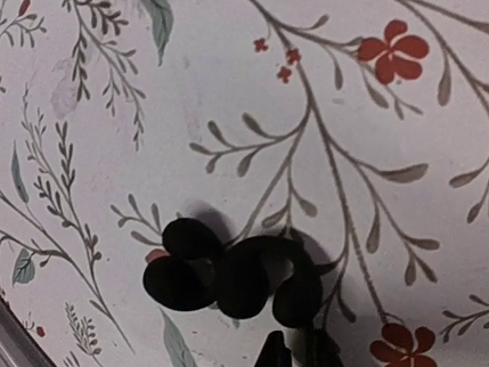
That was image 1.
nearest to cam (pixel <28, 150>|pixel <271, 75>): pixel <271, 75>
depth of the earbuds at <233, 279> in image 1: 0.10 m
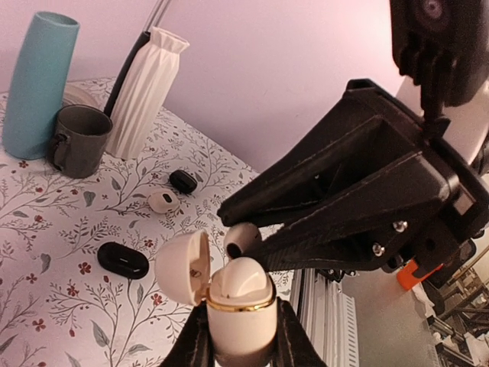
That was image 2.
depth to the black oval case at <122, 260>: 0.28 m
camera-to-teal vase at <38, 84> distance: 0.25 m
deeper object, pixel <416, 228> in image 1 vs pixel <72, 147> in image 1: pixel <72, 147> in image 1
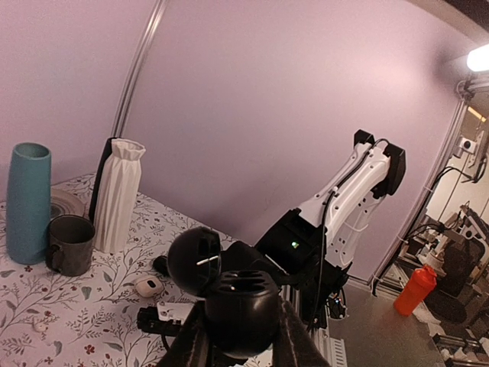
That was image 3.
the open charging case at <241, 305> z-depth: 0.07 m
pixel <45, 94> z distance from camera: 0.49 m
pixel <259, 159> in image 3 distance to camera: 0.77 m
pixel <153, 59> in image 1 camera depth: 0.11 m
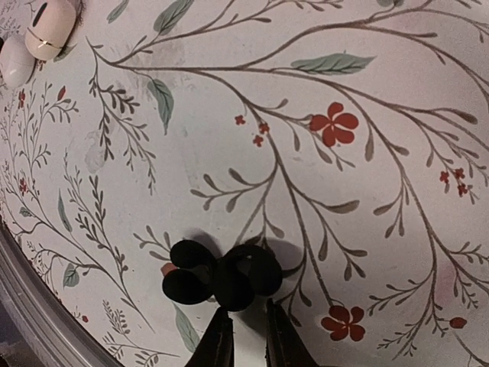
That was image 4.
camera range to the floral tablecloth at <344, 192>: 0.08 m
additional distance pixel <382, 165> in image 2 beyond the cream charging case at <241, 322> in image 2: 0.03 m
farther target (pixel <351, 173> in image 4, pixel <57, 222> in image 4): pixel <57, 222> in image 4
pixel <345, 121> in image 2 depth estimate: 0.10 m
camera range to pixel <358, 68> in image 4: 0.08 m
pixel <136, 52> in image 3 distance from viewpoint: 0.76 m
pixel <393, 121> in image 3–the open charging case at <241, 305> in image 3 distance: 0.76 m
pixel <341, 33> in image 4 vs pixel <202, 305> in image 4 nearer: pixel <341, 33> in image 4
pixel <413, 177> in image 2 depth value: 0.08 m
